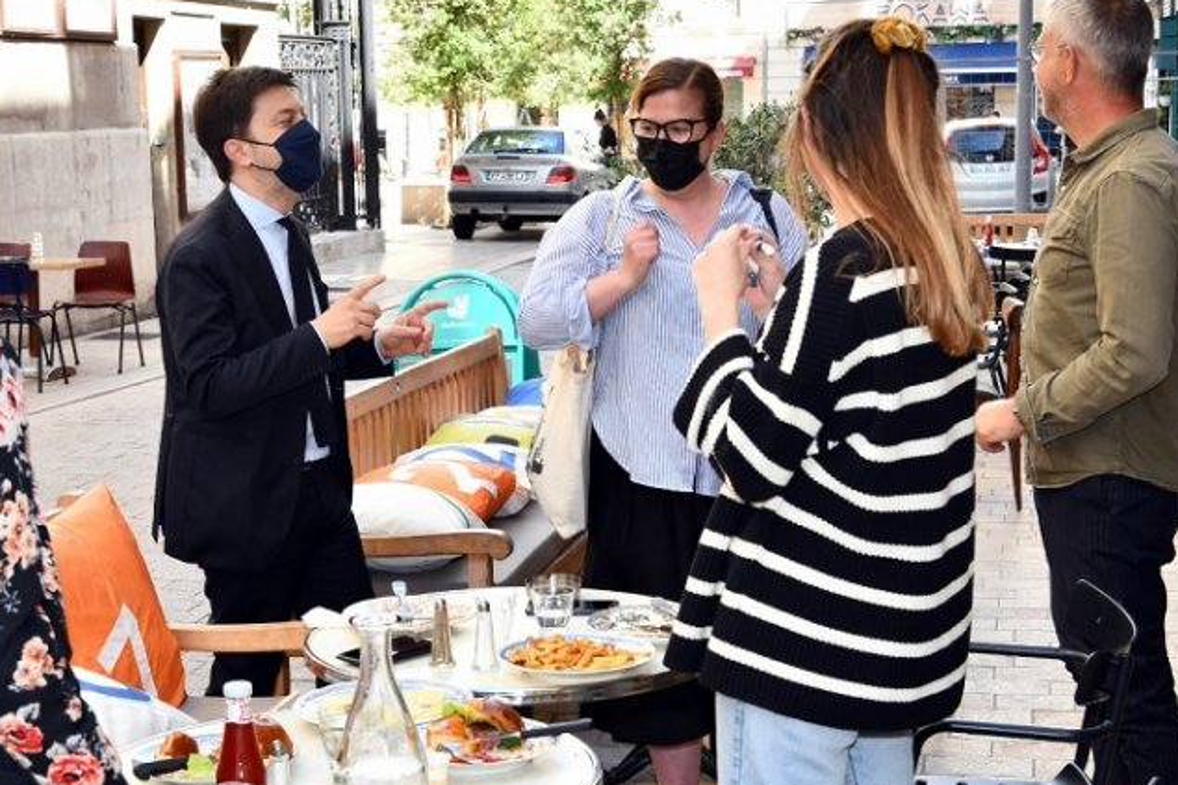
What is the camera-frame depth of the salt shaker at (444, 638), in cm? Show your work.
Opposite edges: (437, 598), (443, 670)
True size across the view ≈ 15.6 cm
Size in pixels = sqrt((443 - 437)^2 + (670 - 598)^2) = 72 px
Focal length ≈ 2040 px
Distance from the camera = focal length * true size / size in pixels = 2040 * 15.6 / 72 = 442.0 cm
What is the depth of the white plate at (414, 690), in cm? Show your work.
Opposite edges: (291, 702), (468, 696)
True size across the view ≈ 34.9 cm
Size in pixels = sqrt((468 - 291)^2 + (702 - 696)^2) = 177 px
Distance from the camera = focal length * true size / size in pixels = 2040 * 34.9 / 177 = 402.2 cm
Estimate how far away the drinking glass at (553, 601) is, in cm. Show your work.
Opposite edges: (553, 573), (553, 630)
True size across the view ≈ 13.2 cm
Size in pixels = 630 - 573 = 57 px
Distance from the camera = focal length * true size / size in pixels = 2040 * 13.2 / 57 = 472.4 cm
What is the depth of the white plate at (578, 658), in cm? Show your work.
Opposite edges: (504, 650), (649, 660)
True size across the view ≈ 31.4 cm
Size in pixels = sqrt((649 - 504)^2 + (660 - 650)^2) = 145 px
Distance from the camera = focal length * true size / size in pixels = 2040 * 31.4 / 145 = 441.8 cm
